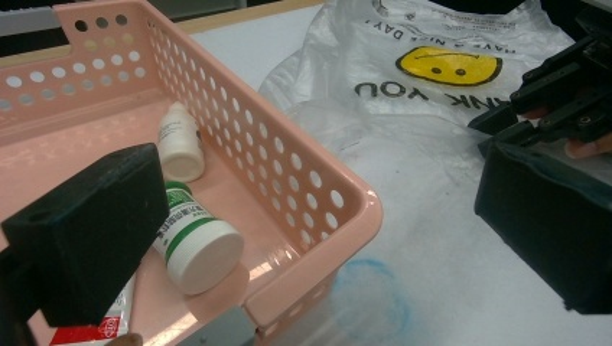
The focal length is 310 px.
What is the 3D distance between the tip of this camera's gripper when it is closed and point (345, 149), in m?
0.17

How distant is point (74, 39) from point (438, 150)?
0.32 m

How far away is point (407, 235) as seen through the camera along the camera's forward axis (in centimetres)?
21.2

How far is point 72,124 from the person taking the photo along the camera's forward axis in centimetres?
26.8

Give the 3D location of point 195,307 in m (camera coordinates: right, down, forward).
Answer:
(-0.060, 0.073, 0.169)

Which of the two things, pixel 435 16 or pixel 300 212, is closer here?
pixel 300 212

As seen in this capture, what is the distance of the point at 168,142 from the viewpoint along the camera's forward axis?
0.22 m

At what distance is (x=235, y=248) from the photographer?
173 millimetres

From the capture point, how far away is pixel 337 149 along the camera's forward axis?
270 millimetres

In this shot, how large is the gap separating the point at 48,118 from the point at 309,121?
228 mm

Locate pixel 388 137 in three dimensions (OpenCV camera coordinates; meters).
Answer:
(0.074, -0.032, 0.283)

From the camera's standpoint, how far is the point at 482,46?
432mm

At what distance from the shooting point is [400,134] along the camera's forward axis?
0.29 metres

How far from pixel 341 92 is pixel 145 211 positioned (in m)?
0.28

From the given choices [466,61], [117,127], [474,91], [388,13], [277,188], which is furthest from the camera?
[388,13]

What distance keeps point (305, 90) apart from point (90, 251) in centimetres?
29.7

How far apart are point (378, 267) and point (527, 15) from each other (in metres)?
0.52

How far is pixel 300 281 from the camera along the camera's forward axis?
9.8 centimetres

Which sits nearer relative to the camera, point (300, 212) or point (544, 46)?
point (300, 212)

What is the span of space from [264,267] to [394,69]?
286 mm

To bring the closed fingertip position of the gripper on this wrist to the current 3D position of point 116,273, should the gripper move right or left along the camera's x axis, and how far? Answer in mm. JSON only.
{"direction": "left", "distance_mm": 44}

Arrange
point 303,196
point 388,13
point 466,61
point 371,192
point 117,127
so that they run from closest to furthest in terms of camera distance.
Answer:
point 371,192 → point 303,196 → point 117,127 → point 466,61 → point 388,13

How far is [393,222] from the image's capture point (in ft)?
0.72

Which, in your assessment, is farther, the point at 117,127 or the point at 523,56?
the point at 523,56

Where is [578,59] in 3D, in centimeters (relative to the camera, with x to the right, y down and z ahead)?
(20.7, -8.7, 23.8)

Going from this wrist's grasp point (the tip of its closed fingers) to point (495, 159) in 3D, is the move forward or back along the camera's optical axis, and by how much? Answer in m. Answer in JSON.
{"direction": "back", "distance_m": 0.032}

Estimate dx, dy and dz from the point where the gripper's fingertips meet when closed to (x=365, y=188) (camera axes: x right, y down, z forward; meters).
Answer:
(0.020, 0.011, 0.020)
